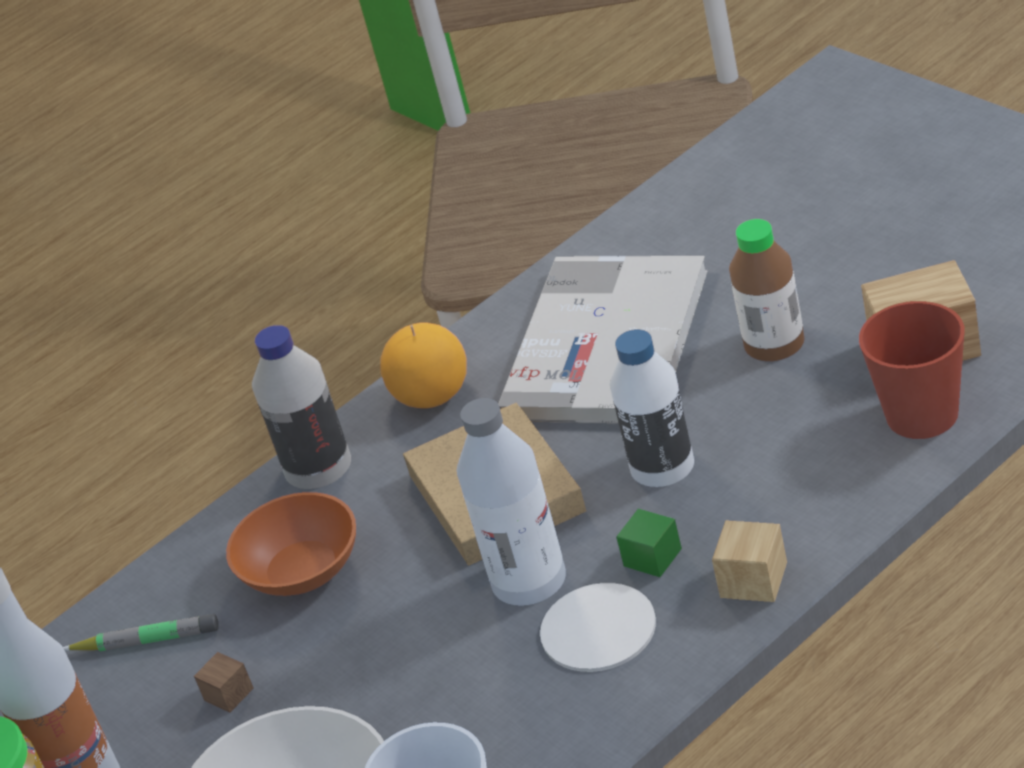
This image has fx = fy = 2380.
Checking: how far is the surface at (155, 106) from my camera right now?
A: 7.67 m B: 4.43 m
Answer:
B
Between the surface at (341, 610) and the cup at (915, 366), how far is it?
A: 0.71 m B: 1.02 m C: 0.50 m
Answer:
C
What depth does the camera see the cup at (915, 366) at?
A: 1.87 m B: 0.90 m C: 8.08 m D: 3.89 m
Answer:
A
